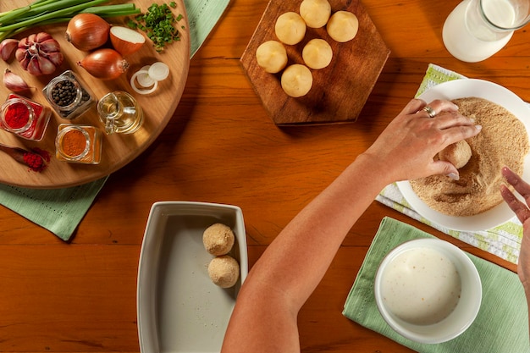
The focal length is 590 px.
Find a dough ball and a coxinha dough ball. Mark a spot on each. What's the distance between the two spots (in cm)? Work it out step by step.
Dough ball: at (223, 271), depth ≈ 80.7 cm
Coxinha dough ball: at (289, 28), depth ≈ 82.1 cm
Offset across the image ≈ 34.9 cm
Depth offset = 82.1 - 80.7 = 1.4 cm
Straight-line distance = √(offset across the image² + depth offset²) = √(34.9² + 1.4²) = 34.9 cm
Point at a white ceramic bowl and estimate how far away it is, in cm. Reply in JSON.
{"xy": [427, 291], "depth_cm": 79.6}
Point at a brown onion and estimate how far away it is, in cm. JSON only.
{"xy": [104, 63], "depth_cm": 81.1}
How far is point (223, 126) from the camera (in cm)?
87.1
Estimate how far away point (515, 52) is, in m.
0.85
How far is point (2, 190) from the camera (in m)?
0.87
